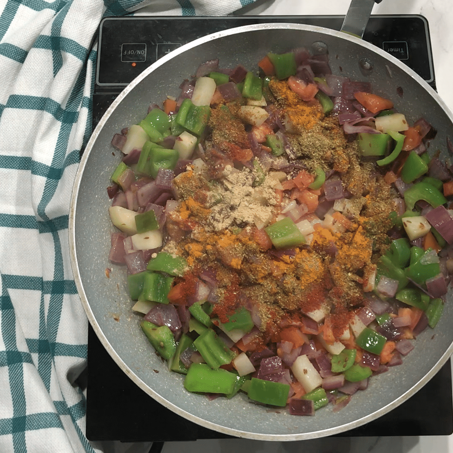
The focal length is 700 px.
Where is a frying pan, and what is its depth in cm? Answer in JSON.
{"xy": [114, 291], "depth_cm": 51.1}
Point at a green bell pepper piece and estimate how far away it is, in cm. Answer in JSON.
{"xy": [209, 380], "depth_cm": 48.9}
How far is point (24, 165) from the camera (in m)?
0.574
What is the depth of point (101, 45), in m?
0.553
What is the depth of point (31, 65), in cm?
57.2
